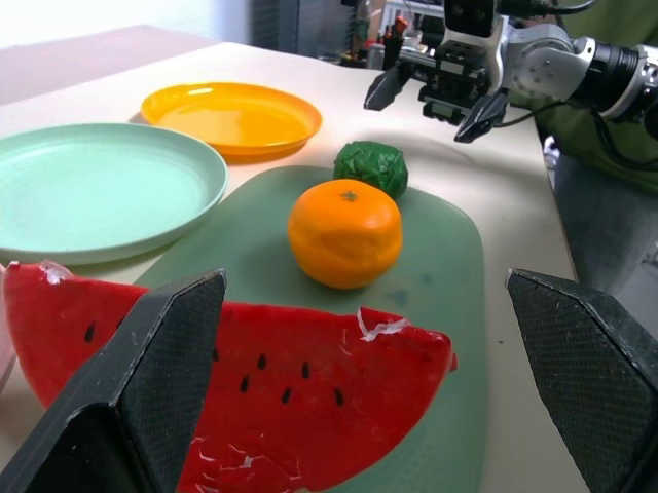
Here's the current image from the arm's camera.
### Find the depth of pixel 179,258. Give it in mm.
266 mm

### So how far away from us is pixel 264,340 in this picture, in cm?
13.9 cm

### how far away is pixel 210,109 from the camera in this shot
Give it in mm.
490 mm

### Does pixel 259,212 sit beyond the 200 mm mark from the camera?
Yes

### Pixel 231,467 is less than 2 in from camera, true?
No

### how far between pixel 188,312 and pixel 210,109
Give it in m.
0.464 m

